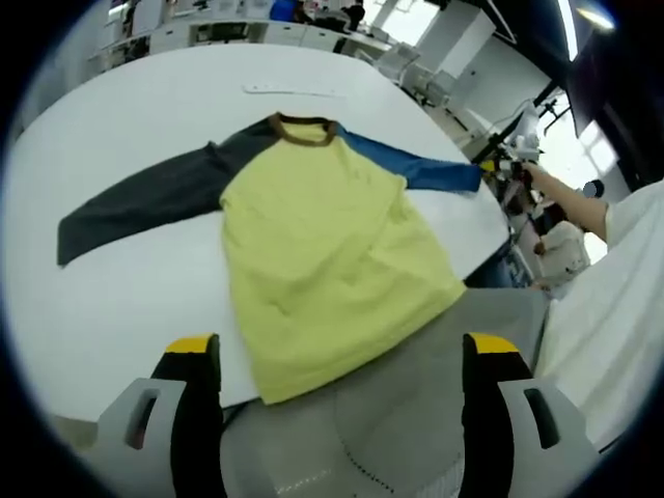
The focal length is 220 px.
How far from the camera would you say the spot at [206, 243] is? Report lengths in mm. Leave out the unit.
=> 229
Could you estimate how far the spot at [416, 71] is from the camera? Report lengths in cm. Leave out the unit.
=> 243
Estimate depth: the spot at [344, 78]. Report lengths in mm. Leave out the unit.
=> 651
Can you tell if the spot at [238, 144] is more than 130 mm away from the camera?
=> yep
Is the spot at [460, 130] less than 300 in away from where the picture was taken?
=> yep
